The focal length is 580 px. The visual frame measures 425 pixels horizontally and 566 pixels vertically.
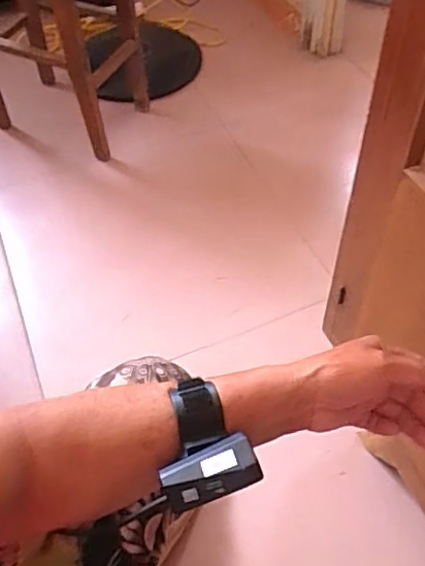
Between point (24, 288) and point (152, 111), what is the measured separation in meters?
0.585

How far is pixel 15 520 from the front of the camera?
40.5 centimetres

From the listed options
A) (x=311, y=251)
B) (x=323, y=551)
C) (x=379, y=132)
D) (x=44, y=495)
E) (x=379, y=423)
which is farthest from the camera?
(x=311, y=251)

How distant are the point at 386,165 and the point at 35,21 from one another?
1181mm

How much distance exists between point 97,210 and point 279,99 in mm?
695

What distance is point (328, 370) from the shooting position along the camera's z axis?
0.449 m

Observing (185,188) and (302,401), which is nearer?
(302,401)

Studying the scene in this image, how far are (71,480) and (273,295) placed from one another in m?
0.774

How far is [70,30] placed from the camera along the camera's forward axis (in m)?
1.132

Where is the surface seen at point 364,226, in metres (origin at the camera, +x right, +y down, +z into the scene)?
(0.191, -0.072, 0.726)

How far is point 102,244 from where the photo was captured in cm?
126.0

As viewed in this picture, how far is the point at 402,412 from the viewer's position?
50.0 centimetres

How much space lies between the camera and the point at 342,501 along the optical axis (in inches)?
35.74

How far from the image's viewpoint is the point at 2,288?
1.255 metres

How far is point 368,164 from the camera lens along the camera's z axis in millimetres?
655

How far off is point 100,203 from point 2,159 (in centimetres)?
27.8

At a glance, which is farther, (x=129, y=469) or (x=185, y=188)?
(x=185, y=188)

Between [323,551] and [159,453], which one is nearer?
[159,453]

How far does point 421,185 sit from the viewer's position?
57.7 cm

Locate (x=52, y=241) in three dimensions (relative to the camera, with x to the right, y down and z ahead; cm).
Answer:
(-34.7, -9.1, 126.8)

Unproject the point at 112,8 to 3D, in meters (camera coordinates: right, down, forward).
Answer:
(-0.237, -0.655, 1.367)

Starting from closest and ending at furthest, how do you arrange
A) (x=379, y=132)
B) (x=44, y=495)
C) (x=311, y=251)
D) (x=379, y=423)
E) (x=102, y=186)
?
(x=44, y=495)
(x=379, y=423)
(x=379, y=132)
(x=311, y=251)
(x=102, y=186)

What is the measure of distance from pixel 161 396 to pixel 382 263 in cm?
37.7
